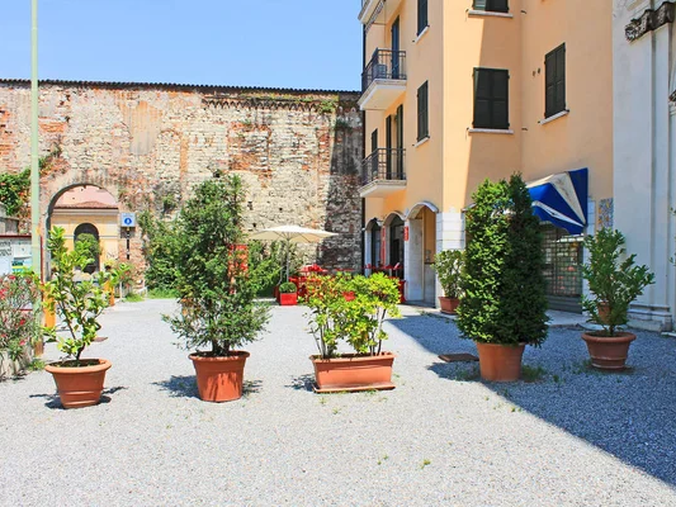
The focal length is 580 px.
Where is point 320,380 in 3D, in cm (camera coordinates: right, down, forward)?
(-19, 134, 608)

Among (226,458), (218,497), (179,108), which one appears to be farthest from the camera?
(179,108)

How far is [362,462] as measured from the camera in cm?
408

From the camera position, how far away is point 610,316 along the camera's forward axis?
6760mm

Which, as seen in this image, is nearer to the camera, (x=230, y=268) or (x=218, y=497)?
(x=218, y=497)

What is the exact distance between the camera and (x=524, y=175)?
1399 centimetres

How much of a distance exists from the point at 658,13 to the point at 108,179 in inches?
732

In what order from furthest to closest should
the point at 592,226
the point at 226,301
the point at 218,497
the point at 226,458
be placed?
the point at 592,226
the point at 226,301
the point at 226,458
the point at 218,497

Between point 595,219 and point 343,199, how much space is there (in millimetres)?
12856

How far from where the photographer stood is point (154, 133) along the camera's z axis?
21.7 metres

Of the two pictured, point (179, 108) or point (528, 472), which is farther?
point (179, 108)

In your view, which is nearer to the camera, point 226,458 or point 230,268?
point 226,458

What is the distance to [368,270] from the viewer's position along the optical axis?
20610mm

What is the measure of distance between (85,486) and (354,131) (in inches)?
797

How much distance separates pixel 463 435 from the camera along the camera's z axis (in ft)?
15.2

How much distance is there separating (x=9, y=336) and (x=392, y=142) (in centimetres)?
1407

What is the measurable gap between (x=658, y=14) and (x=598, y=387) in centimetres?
661

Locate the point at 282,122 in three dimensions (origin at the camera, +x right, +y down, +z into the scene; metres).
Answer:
(-2.17, -5.11, 22.45)

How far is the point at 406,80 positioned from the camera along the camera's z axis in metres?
17.2

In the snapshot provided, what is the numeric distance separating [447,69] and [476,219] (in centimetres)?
864

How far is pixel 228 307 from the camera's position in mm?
5769

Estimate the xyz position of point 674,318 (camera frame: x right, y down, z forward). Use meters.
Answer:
(5.33, 1.03, 9.05)

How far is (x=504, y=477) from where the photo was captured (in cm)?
375
